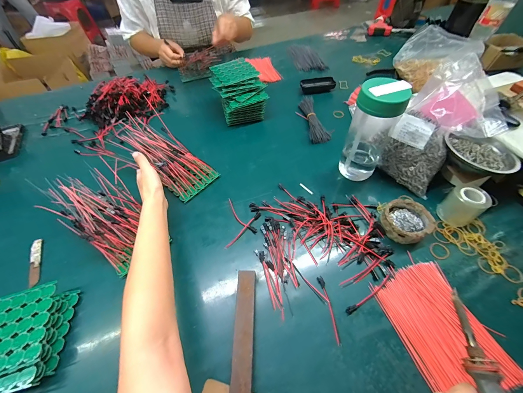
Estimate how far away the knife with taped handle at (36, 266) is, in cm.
44.7
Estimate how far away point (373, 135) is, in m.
0.43
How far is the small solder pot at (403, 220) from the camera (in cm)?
44.3
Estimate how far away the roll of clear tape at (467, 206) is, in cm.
44.6
